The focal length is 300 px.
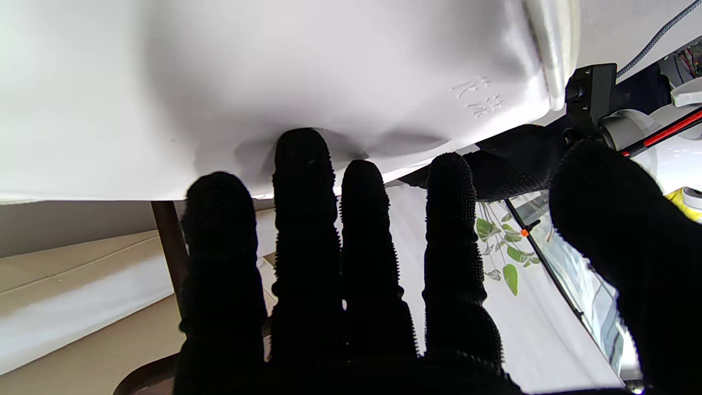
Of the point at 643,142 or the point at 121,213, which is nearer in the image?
the point at 643,142

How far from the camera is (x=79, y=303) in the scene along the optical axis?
344 millimetres

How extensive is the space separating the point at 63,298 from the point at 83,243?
6.6 cm

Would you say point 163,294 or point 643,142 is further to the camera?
point 163,294

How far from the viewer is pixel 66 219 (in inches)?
10.77

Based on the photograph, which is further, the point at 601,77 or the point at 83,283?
the point at 83,283

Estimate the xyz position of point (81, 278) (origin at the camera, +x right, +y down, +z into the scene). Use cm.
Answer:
(-31.7, 9.6, 33.9)

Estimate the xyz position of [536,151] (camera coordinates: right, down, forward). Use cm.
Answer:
(13.9, -3.4, 23.3)

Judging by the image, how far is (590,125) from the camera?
241 mm

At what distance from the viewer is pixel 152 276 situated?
38.6cm

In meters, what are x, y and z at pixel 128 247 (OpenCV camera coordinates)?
(-0.284, 0.065, 0.367)

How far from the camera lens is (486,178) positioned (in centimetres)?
25.2

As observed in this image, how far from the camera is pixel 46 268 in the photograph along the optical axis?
1.040ft

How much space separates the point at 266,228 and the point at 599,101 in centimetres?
44.0

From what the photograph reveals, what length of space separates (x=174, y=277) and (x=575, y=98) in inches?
13.55

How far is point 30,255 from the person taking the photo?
1.008 ft

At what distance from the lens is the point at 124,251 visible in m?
0.36

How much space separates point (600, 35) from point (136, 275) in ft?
2.24

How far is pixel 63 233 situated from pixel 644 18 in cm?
75.7

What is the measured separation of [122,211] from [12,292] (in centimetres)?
13.9

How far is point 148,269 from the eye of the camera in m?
0.38
